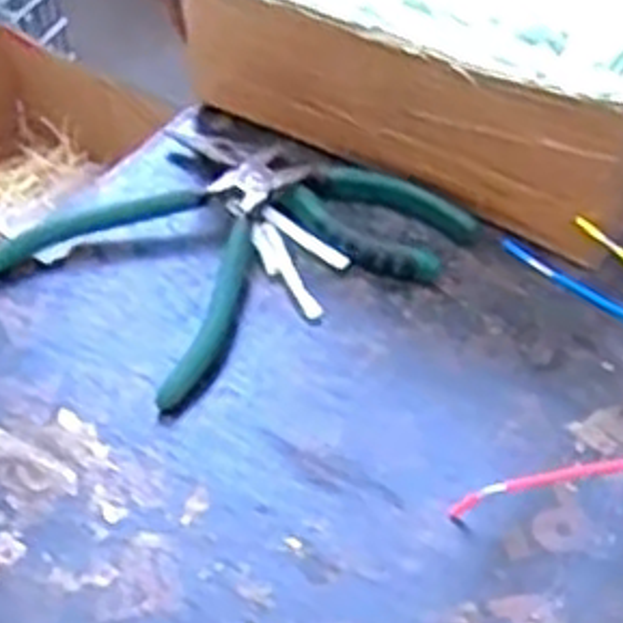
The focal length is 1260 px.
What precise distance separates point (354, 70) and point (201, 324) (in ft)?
0.469

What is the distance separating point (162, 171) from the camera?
61.9 cm

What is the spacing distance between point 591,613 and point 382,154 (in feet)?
0.842

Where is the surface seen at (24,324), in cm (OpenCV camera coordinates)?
(-12.3, 0.6, 54.1)

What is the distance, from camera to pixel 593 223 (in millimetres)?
562

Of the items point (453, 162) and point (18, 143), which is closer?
point (453, 162)

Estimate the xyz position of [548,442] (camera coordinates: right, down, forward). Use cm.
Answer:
(9.5, 5.2, 50.3)

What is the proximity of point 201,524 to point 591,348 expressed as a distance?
0.187 meters

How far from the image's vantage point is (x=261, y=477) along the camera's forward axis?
1.592 feet

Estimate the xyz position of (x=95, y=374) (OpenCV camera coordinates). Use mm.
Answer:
(-89, 26, 520)

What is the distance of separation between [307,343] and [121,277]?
0.092 metres

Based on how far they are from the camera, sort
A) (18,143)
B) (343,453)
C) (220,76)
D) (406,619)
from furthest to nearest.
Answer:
(18,143), (220,76), (343,453), (406,619)

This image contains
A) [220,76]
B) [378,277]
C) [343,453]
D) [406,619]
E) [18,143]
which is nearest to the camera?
[406,619]

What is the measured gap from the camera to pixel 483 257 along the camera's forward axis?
57.5 cm

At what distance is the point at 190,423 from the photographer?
0.506 meters

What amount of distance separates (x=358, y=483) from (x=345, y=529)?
22 millimetres

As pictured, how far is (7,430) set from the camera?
499 millimetres

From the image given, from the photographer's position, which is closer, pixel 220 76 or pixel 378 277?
pixel 378 277

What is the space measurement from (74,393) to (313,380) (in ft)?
0.321

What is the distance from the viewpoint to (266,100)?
62.7cm

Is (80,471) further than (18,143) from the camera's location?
No

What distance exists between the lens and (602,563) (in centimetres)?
46.4

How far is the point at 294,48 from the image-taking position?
595 millimetres
